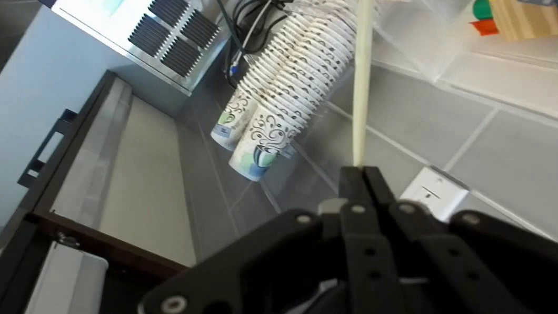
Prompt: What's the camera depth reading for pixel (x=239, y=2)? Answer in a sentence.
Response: The depth is 136.5 cm.

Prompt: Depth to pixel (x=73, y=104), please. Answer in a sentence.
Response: That's 166.1 cm.

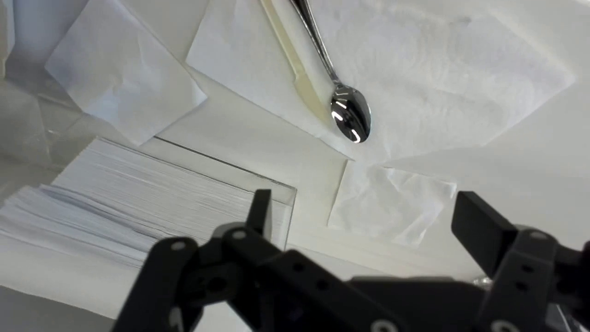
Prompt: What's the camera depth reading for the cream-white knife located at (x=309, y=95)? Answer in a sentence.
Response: The depth is 32.0 cm.

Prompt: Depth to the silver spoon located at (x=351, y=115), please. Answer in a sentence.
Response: That's 31.5 cm.

